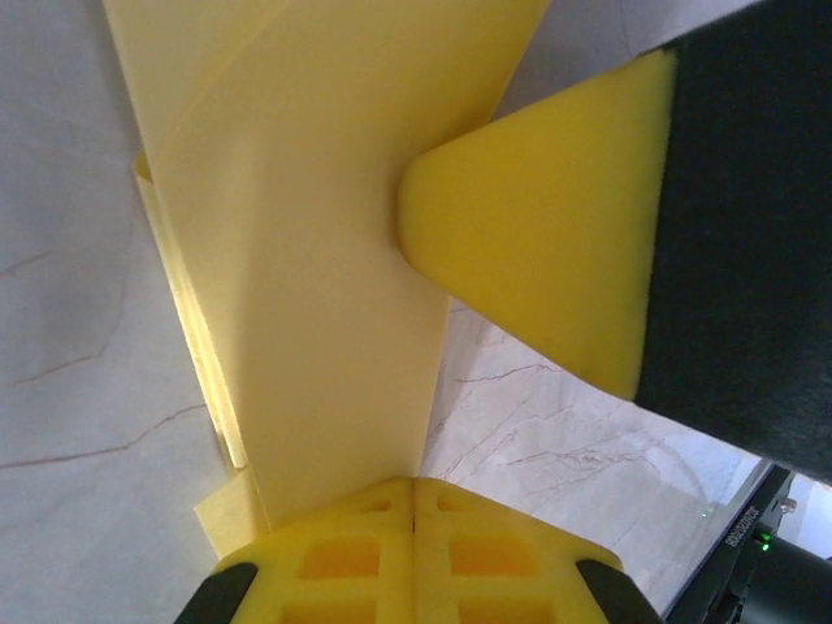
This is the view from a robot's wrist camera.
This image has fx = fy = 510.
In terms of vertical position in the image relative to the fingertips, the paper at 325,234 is further up.
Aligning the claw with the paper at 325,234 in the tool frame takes 1 centimetre to the left and 5 centimetres up.
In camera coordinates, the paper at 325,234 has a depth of 7 centimetres.
